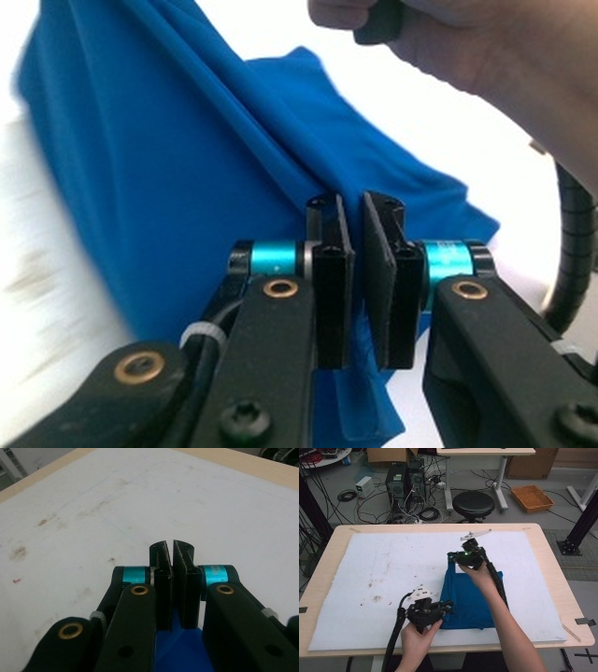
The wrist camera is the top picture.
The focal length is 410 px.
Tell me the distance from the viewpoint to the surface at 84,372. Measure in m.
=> 0.147
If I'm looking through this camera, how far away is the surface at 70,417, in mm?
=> 52
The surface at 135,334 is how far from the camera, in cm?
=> 15.3
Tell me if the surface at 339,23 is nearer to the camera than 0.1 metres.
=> No
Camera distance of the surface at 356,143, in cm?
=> 29.7
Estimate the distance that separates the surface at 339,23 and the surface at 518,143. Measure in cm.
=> 32.3
